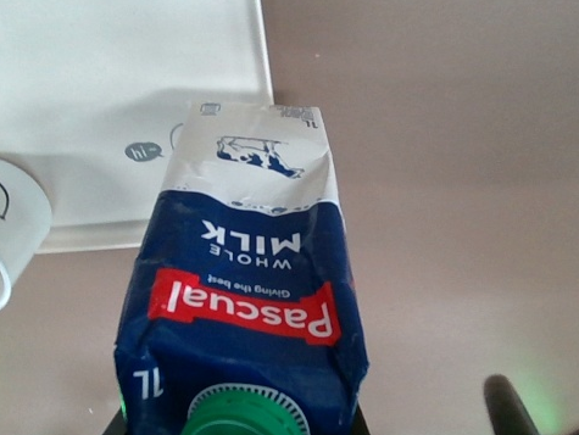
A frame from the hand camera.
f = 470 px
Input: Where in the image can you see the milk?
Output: (246, 312)
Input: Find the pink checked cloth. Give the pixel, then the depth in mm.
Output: There isn't a pink checked cloth in this view.
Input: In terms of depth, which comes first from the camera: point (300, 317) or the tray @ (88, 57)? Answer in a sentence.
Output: Between point (300, 317) and the tray @ (88, 57), the one more in the foreground is point (300, 317).
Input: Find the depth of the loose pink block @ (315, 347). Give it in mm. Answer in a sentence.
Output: I can't see the loose pink block here.
